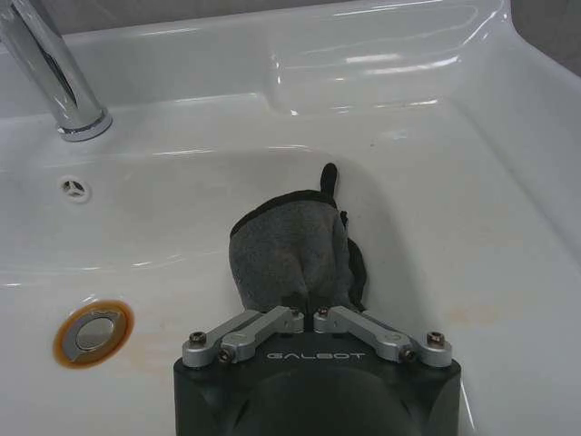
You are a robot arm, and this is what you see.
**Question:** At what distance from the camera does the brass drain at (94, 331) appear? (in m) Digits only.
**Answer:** 0.335

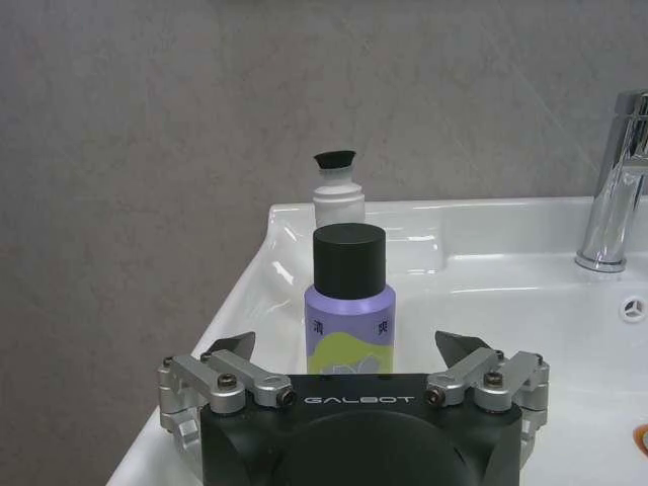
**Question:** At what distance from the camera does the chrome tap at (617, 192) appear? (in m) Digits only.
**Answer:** 0.424

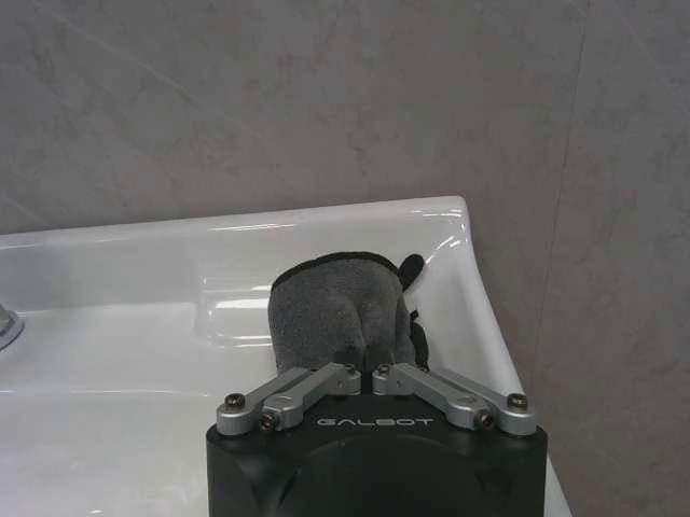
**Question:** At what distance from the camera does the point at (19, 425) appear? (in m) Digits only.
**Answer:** 0.297

